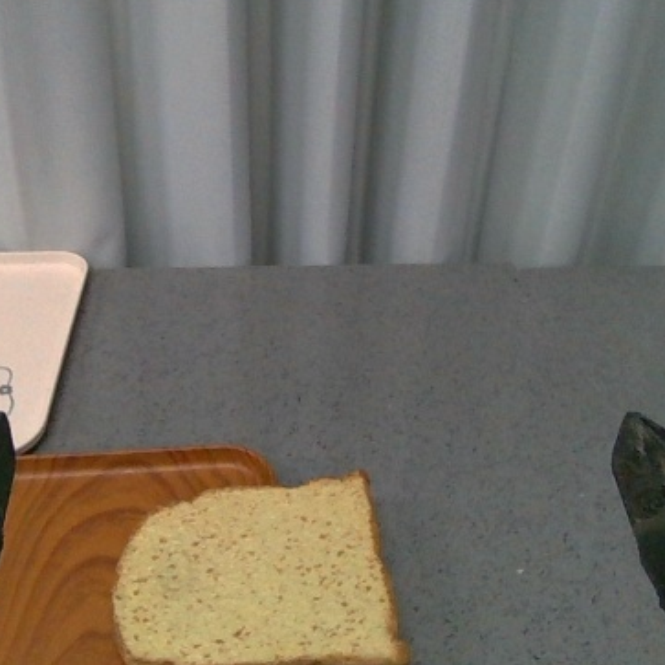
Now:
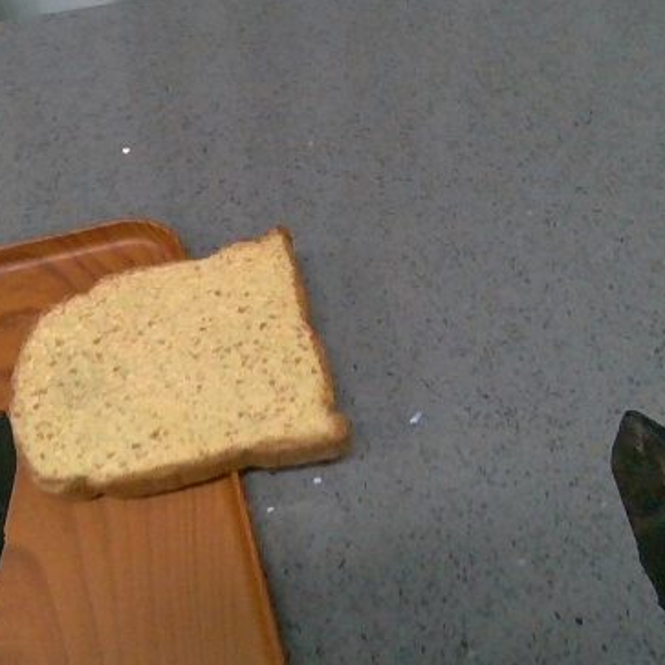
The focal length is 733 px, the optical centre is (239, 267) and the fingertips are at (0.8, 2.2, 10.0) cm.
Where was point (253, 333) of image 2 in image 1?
[331, 558]
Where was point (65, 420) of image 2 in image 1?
[159, 608]
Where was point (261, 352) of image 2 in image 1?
[336, 576]
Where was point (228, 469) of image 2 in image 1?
out of view
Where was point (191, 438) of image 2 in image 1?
[269, 642]
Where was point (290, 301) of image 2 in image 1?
[365, 535]
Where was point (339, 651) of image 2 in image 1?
out of view
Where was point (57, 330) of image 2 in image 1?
[162, 529]
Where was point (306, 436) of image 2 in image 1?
[371, 657]
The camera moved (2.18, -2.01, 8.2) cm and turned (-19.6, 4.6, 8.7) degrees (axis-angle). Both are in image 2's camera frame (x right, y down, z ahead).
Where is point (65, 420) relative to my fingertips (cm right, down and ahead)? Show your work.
Same point in image 1: (159, 608)
Lens distortion: small
With the camera's turn undone = (159, 608) rotated by (19.6, -4.6, -8.7) degrees = (139, 350)
Parallax in x = 139 - 65 = 74 px
Pixels from centre = 139 - 239 = -100 px
Depth = (focal length * move right - pixels from centre * move ahead) / parallax = (733 * 2.18 - (-100) * 8.2) / 74 = (1597.94 - (-820)) / 74 = 2417.94 / 74 = 32.7 cm
Right of the camera = (x - centre x) * depth / focal length = (65 - 239) * 32.7 / 733 = -7.8 cm
Down from the camera = (y - centre y) * depth / focal length = (420 - 267) * 32.7 / 733 = 6.8 cm
From the fingertips = (right, down, depth) - fingertips = (-7.8, 6.8, 32.7) - (0.8, 2.2, 10.0) = (-8.6, 4.6, 22.7) cm
Between the fingers? no
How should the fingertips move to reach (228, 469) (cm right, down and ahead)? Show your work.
Same point in image 1: out of view, so can't triangulate
Depth by eye: about 30.4 cm
Right of the camera = (x - centre x) * depth / focal length = (228 - 239) * 30.4 / 733 = -0.5 cm
Down from the camera = (y - centre y) * depth / focal length = (469 - 267) * 30.4 / 733 = 8.4 cm
From the fingertips = (right, down, depth) - fingertips = (-0.5, 8.4, 30.4) - (0.8, 2.2, 10.0) = (-1.3, 6.2, 20.4) cm
Between the fingers? no
